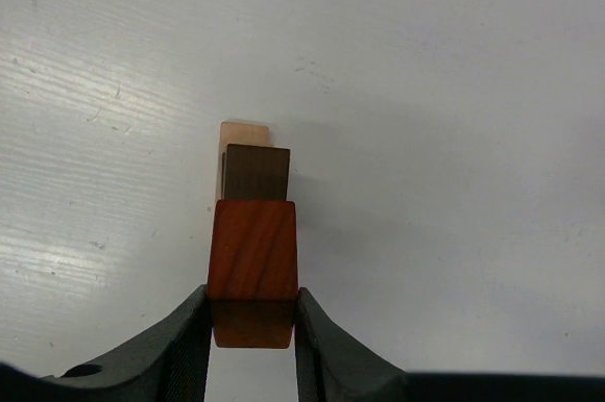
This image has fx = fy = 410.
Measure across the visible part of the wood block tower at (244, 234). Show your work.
True span ≈ 2.9 cm
Endpoints: (213, 234), (295, 236)
Span in pixels = √((295 − 213)² + (236 − 234)²) = 82 px
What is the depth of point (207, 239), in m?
0.282
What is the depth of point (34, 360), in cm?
27.9
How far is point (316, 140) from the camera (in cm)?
28.0
